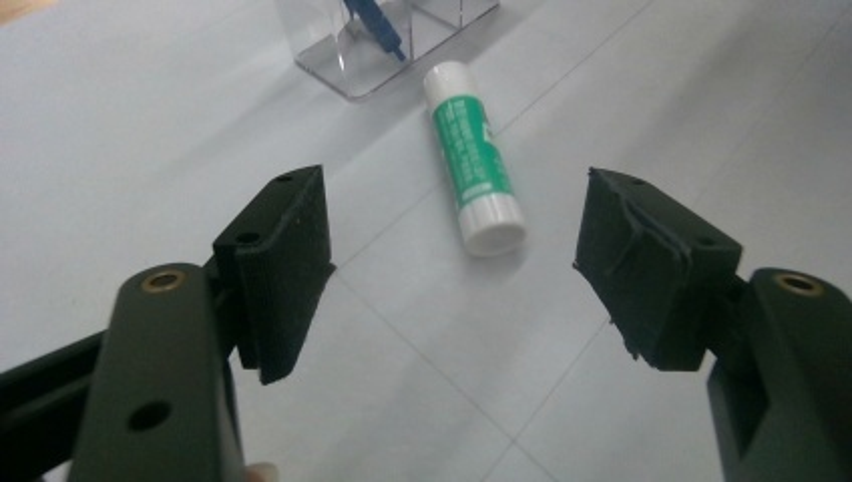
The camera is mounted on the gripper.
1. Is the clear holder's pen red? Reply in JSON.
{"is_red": false, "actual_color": "blue"}
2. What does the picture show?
Two black gripper fingers are open above a white surface with a green and white glue stick lying on it, near a clear plastic holder with a blue item inside.
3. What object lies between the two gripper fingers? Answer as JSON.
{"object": "glue stick"}
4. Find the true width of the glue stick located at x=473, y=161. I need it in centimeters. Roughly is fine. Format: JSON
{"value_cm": 2}
